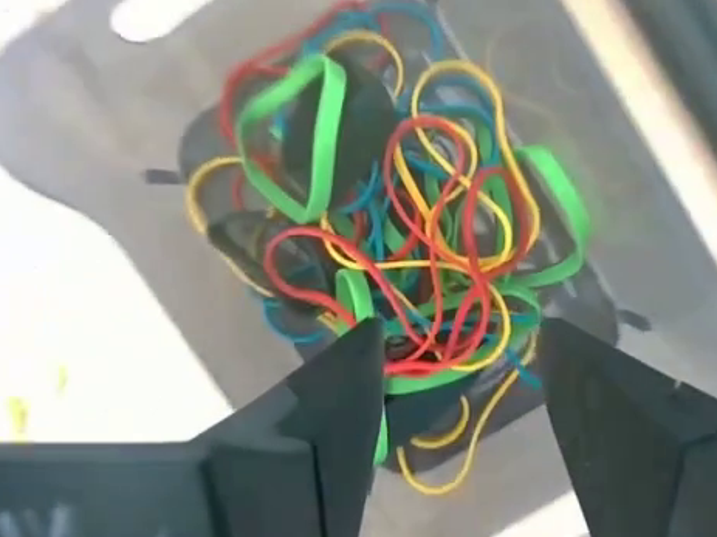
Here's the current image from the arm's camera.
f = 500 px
[INFO] estimated depth of pixel <569, 155>: 19.1 cm
[INFO] pixel <544, 300> camera range: 19.9 cm
[INFO] pixel <439, 432> depth (from camera): 21.1 cm
[INFO] pixel <463, 27> depth value: 18.8 cm
